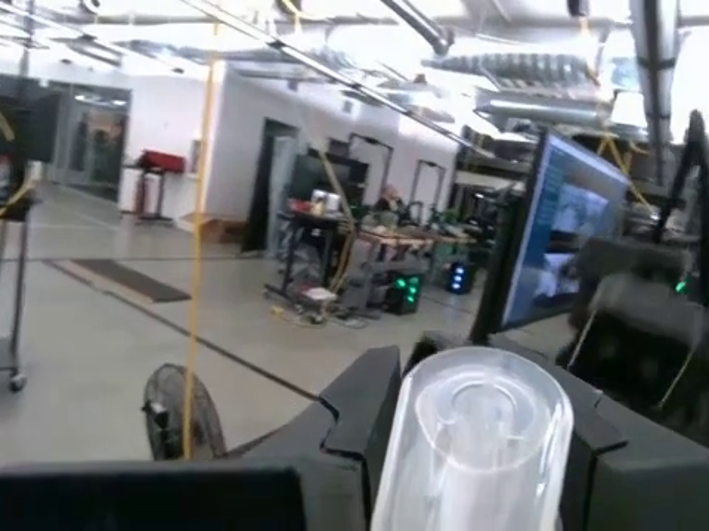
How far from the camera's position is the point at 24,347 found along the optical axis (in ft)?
9.438

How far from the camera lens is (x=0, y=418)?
2189 millimetres

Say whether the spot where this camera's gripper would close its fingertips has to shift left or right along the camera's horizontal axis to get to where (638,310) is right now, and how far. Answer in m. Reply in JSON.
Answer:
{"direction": "right", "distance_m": 0.110}

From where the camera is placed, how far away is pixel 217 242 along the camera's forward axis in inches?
256.10

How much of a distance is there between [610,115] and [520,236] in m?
4.857

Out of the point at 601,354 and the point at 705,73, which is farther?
the point at 705,73

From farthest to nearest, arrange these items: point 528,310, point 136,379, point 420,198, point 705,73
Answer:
point 420,198 > point 705,73 > point 136,379 > point 528,310

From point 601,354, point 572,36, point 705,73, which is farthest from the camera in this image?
point 572,36

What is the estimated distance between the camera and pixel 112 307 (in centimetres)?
379.0

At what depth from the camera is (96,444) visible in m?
2.138

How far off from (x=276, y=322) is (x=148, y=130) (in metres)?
3.423

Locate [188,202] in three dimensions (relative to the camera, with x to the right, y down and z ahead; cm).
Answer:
(-217.2, -82.6, 649.7)

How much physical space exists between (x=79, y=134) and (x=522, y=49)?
5.014 m

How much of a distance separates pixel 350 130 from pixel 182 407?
16.064 feet

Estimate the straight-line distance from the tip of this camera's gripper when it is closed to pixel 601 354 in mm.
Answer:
151

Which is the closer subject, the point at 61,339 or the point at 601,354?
the point at 601,354

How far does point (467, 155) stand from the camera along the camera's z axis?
5728 mm

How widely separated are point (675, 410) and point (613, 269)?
0.276 ft

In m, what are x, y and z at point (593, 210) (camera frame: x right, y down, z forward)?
(0.637, -0.148, 1.225)

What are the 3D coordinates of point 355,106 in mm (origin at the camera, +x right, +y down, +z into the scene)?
(22, -1961, 5938)

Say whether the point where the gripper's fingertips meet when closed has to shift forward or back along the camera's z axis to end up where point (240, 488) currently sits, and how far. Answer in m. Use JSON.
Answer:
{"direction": "back", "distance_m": 0.072}

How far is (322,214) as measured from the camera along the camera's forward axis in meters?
4.766

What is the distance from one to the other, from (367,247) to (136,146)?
10.765 ft

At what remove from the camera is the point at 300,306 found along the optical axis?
4797 mm

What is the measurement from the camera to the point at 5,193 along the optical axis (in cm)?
202.0

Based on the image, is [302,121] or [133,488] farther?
[302,121]

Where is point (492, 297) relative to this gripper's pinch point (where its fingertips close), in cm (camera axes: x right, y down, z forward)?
(27.8, 4.8, 89.7)
